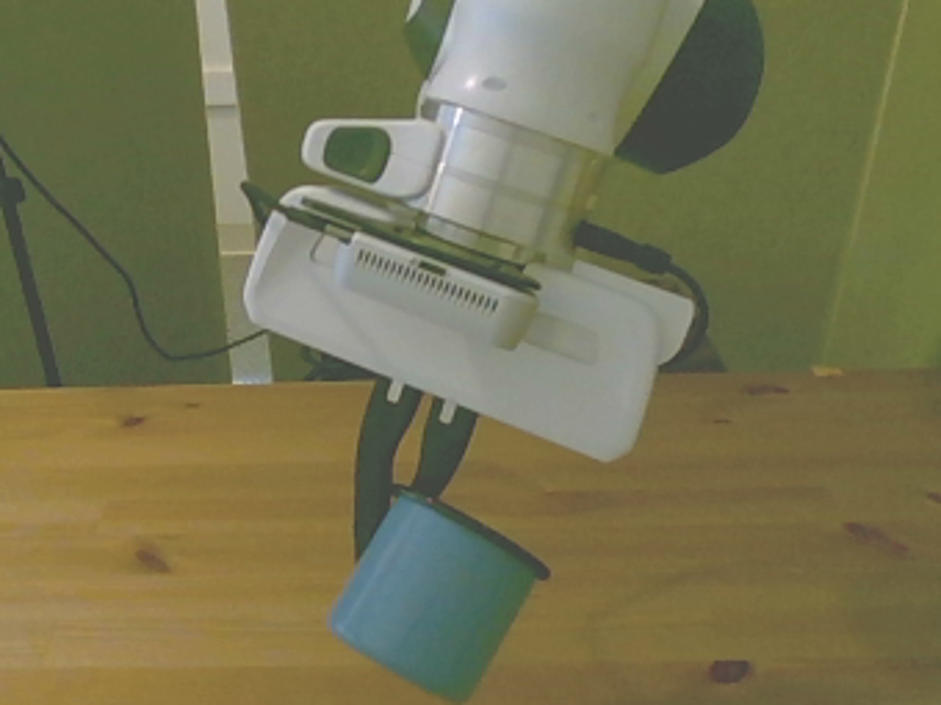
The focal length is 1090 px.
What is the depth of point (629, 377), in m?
0.480
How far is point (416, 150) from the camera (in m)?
0.470
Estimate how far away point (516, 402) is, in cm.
49.8
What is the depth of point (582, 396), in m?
0.488
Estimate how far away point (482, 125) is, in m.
0.453
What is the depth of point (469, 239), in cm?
47.8
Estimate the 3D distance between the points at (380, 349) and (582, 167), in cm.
12.3
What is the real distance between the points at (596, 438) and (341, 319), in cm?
13.1
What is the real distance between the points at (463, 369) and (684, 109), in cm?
17.4
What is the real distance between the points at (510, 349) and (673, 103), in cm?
15.5
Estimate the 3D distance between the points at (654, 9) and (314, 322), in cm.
20.0
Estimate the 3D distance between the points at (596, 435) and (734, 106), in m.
0.189
